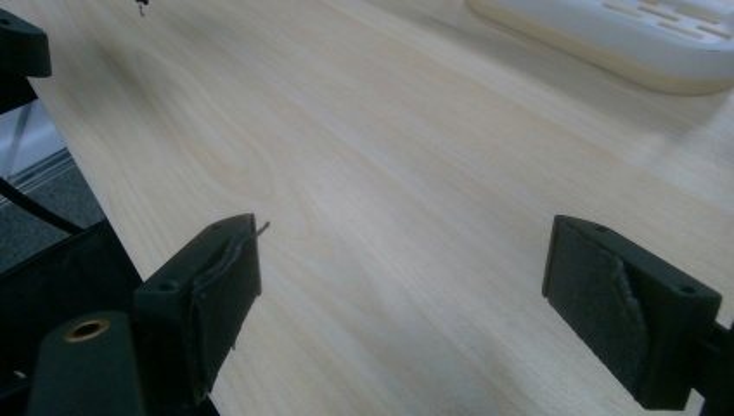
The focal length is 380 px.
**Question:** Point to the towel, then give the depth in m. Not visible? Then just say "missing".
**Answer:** missing

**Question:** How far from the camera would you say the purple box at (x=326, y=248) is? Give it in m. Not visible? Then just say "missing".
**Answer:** missing

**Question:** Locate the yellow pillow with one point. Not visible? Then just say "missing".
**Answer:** missing

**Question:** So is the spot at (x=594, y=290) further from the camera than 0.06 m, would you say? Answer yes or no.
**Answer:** Yes

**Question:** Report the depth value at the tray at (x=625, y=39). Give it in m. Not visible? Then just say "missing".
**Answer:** Roughly 0.188 m.

